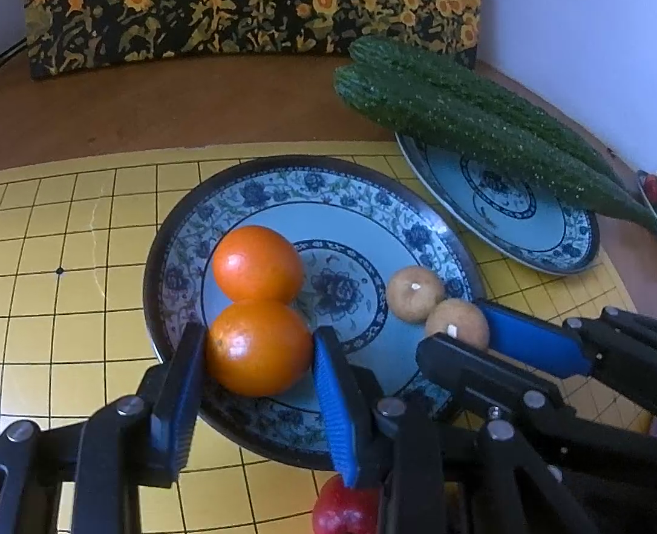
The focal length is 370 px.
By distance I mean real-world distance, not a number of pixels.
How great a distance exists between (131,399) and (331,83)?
28.7 cm

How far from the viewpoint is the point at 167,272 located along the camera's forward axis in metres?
0.14

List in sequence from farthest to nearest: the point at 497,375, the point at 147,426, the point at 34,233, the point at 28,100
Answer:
the point at 28,100
the point at 34,233
the point at 497,375
the point at 147,426

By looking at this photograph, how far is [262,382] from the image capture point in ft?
0.36

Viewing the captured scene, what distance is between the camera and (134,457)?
0.06 meters

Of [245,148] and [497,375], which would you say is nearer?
[497,375]

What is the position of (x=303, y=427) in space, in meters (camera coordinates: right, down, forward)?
(-0.007, 0.056, 0.122)

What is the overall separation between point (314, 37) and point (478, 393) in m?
0.33

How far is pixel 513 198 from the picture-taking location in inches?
9.35

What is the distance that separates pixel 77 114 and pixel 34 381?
0.19m

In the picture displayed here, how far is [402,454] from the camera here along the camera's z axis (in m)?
0.07

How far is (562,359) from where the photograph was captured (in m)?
0.12

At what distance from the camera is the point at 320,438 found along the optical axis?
0.12m

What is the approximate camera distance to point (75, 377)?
112mm

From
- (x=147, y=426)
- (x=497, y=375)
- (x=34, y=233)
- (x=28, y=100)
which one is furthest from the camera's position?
(x=28, y=100)

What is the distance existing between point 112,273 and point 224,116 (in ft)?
0.46

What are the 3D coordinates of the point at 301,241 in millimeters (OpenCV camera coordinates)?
(-12, -12, 171)

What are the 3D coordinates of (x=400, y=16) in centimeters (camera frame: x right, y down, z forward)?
(8.9, -25.7, 32.3)

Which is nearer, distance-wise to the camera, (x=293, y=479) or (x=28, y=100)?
(x=293, y=479)

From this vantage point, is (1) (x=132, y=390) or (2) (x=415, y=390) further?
(2) (x=415, y=390)

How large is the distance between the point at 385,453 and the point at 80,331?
0.12 meters

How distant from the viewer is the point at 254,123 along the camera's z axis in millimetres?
230

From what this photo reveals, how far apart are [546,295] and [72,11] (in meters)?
0.41
